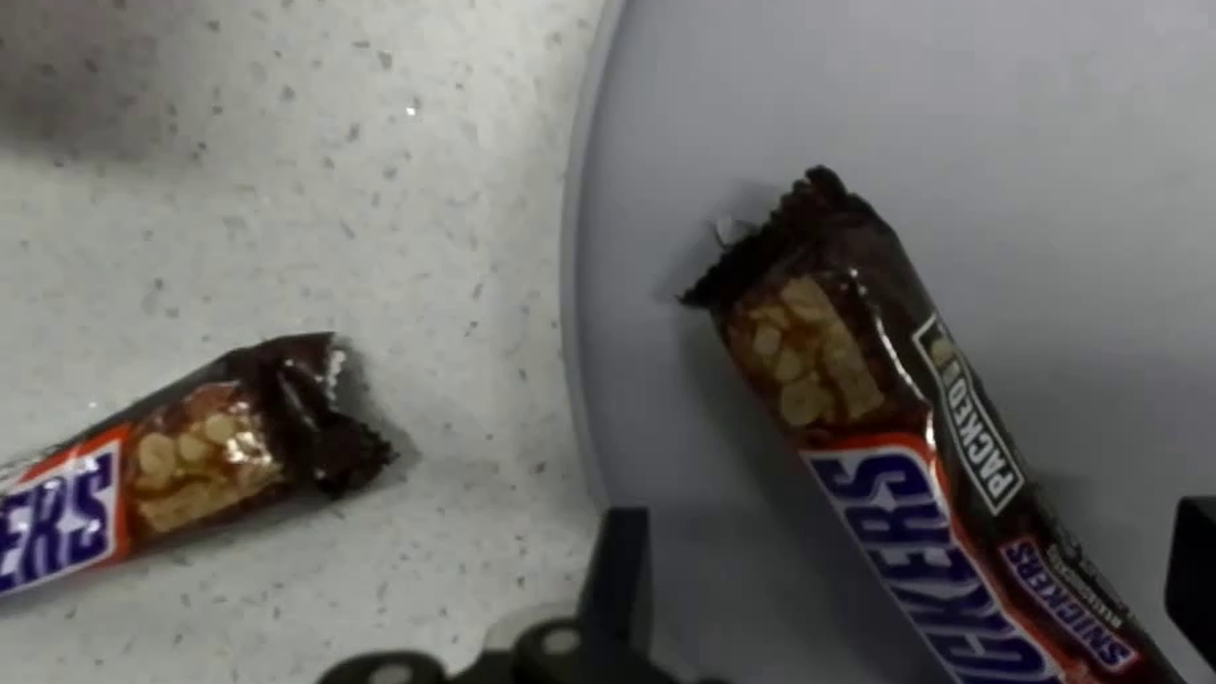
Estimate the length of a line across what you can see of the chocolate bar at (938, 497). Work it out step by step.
True size ~ 3.4 cm
Opposite edges: (864, 550), (1015, 443)
Size in pixels = sqrt((1015 - 864)**2 + (550 - 443)**2) = 185 px
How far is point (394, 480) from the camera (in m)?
0.20
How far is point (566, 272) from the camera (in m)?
0.17
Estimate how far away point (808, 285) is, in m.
0.16
